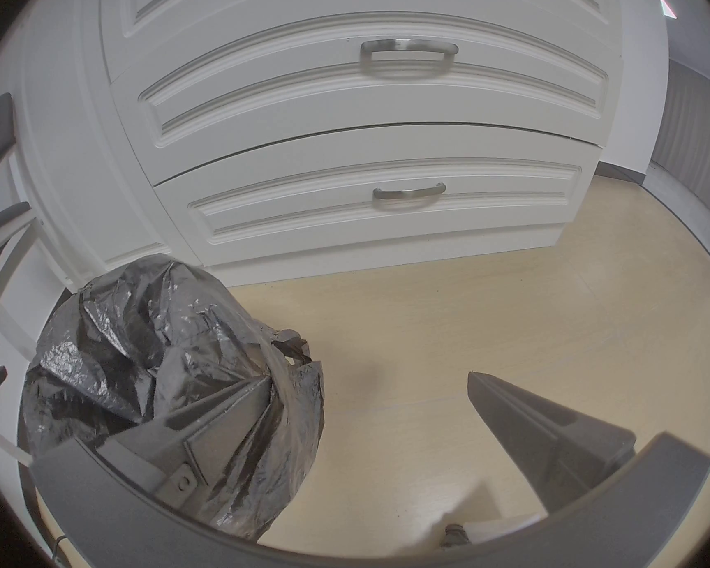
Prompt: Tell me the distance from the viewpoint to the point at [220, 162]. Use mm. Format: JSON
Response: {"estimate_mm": 238}

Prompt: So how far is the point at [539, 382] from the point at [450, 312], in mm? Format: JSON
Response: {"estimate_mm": 182}

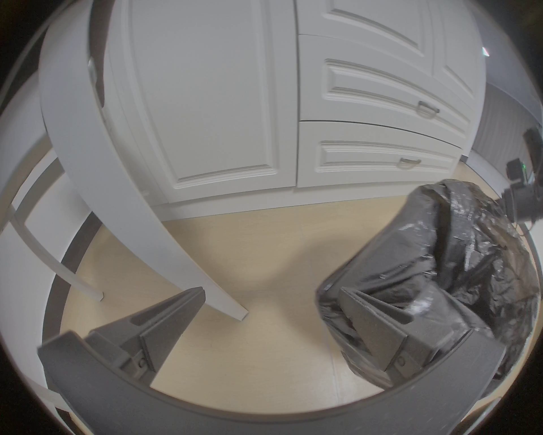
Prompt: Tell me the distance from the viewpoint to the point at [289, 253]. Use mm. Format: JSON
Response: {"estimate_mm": 362}

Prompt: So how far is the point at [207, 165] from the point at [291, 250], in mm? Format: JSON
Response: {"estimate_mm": 303}

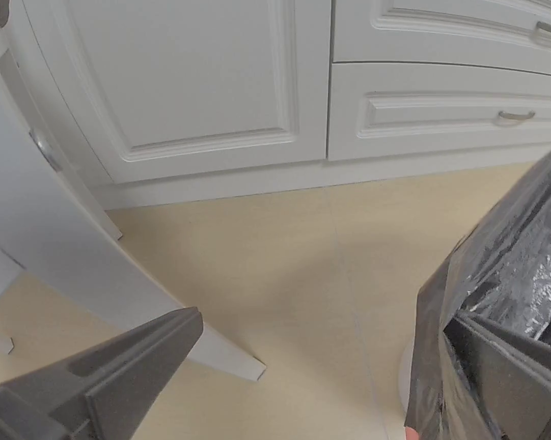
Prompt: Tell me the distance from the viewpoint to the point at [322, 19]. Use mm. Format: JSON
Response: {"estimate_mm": 260}

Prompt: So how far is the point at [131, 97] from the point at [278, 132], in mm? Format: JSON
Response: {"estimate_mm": 227}

